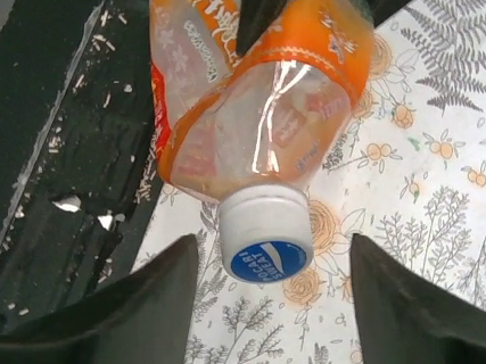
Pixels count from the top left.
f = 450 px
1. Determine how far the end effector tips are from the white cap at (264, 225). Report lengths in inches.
0.6 in.
